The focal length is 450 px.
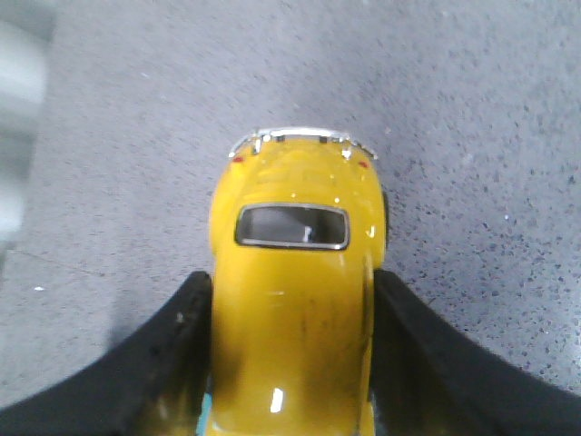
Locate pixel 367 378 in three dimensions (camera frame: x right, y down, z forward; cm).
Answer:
(1.7, 3.9, 9.9)

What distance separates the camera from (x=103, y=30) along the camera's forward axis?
1.257 ft

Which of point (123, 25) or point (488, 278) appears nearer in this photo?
point (488, 278)

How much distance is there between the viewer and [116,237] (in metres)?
0.355

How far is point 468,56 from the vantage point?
0.867 feet

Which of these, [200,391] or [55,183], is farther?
[55,183]

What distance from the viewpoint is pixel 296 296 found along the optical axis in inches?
3.64

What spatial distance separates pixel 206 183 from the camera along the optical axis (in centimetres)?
32.7

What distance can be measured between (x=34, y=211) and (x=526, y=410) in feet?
1.385

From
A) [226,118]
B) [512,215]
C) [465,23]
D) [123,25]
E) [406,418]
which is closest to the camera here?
[406,418]

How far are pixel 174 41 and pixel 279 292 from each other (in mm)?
309

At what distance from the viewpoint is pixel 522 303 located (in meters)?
0.240

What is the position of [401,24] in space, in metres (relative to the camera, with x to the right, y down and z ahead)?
(0.069, -0.109, 0.282)

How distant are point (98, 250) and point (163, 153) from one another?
9.6cm

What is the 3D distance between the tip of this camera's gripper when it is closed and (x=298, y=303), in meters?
0.027

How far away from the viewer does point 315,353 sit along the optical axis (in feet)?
0.300

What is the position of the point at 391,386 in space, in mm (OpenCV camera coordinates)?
(22, 40, 97)

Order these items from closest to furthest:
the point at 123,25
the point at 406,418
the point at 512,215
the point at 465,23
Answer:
the point at 406,418 < the point at 512,215 < the point at 465,23 < the point at 123,25

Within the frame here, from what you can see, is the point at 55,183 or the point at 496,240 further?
the point at 55,183

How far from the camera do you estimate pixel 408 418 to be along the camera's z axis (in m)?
0.087

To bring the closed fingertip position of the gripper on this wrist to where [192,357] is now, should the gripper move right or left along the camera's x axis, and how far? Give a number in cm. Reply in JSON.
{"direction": "left", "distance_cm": 2.0}

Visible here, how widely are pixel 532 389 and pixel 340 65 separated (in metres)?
0.258

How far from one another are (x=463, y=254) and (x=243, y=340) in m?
0.194

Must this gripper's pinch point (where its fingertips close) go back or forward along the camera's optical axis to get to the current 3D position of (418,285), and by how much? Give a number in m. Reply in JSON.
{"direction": "forward", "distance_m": 0.145}

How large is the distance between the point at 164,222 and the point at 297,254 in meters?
0.262

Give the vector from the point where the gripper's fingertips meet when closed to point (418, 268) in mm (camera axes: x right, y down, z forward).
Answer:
(75, 7, 146)

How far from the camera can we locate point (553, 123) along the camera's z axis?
243 mm
